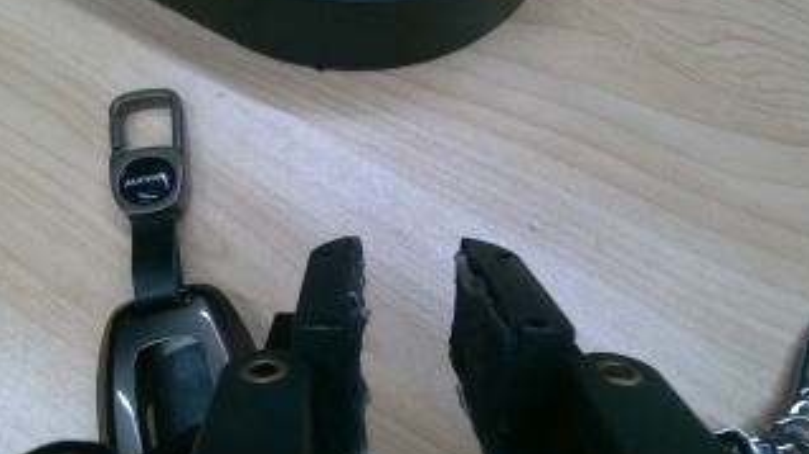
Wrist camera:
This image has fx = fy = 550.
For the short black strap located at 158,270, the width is 1 cm.
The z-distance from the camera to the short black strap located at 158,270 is 14 cm.
